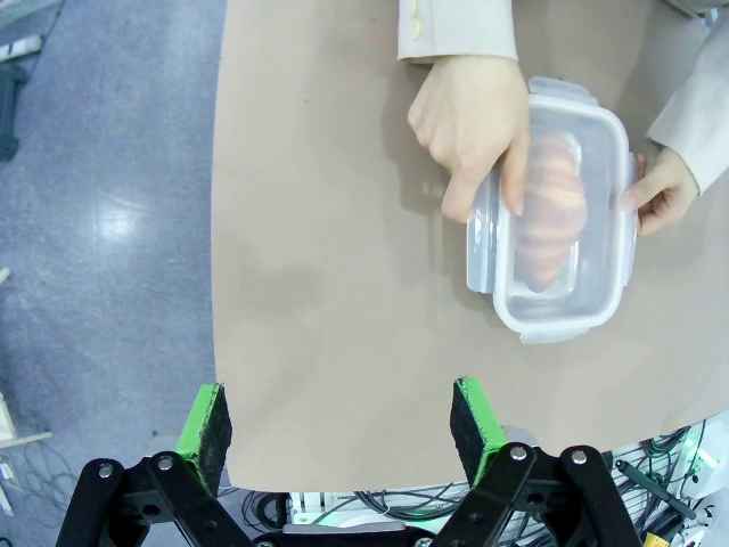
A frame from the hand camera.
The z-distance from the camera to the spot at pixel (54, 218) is 106.1 cm.
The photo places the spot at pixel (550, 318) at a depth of 36.4 cm.
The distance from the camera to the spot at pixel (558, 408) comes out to 42.0 cm.
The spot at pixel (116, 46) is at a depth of 98.2 cm.
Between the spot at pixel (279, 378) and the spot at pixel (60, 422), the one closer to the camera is the spot at pixel (279, 378).
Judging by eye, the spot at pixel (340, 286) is 35.9 cm from the camera.
